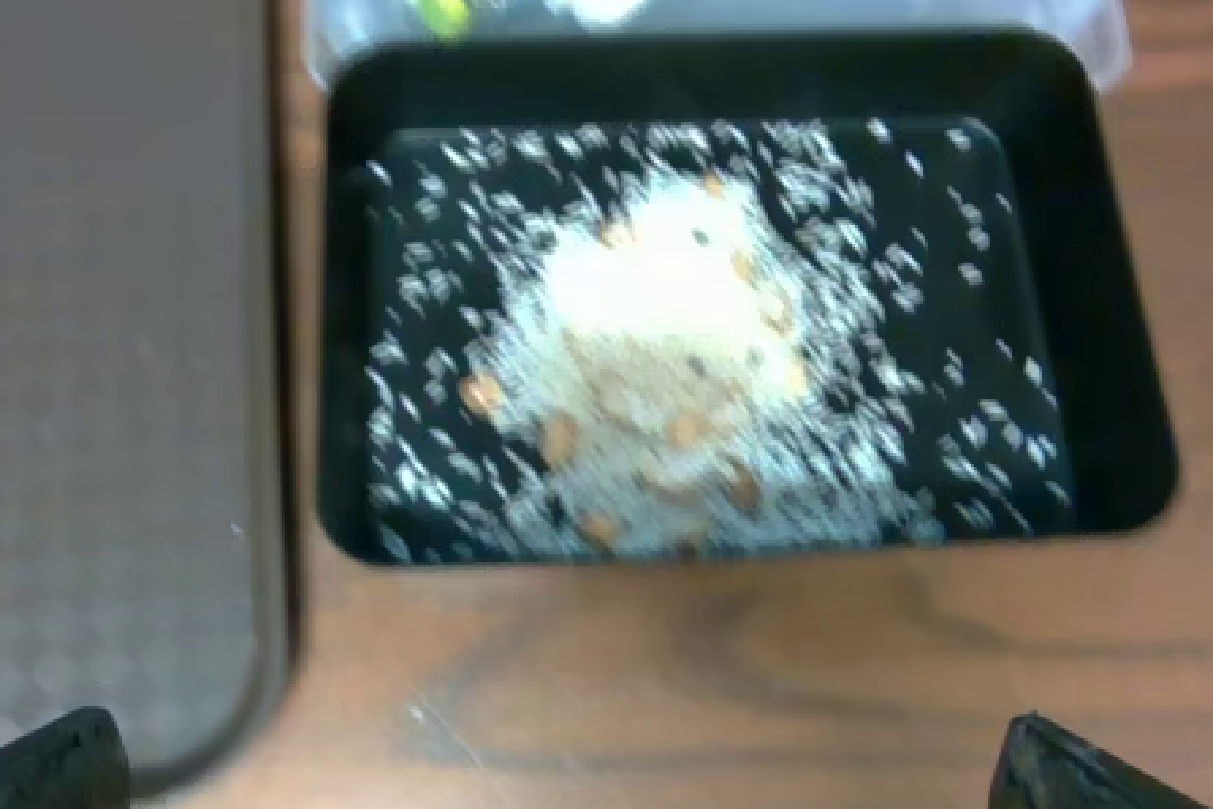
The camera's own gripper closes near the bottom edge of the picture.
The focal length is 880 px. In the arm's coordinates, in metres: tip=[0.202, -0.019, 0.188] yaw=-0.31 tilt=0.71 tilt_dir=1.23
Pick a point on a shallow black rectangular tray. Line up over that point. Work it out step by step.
Shallow black rectangular tray: at (994, 85)
Spot straight below the gripper: (536, 750)
Error right in the image ≈ 0.169 m
Error up in the image ≈ 0.239 m
Image right, in the arm's axes = (cos(yaw), sin(yaw)) = (cos(-0.31), sin(-0.31)) = (0.952, -0.305)
Image up, in the arm's axes = (-sin(yaw), cos(yaw)) = (0.305, 0.952)
Move = error right × image right + error up × image up = 0.169 × (0.952, -0.305) + 0.239 × (0.305, 0.952) = (0.234, 0.176) m
Goal = tip + move = (0.202, -0.019) + (0.234, 0.176) = (0.436, 0.157) m
Length of the move = √(0.234² + 0.176²) = 0.293 m
Lined up already (within 0.02 m)? 0.293 ≥ 0.02, so no
